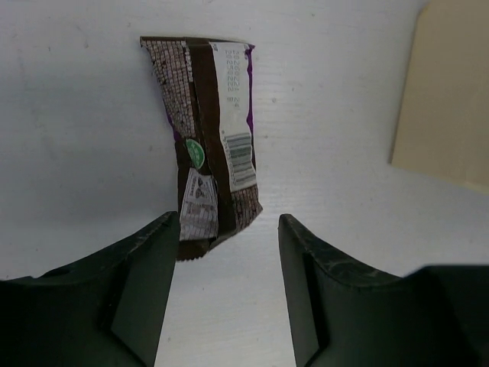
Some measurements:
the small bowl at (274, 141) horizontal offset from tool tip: Not visible
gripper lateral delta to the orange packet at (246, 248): No orange packet in this image
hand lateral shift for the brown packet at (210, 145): Left: 10 millimeters
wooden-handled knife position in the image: No wooden-handled knife in view
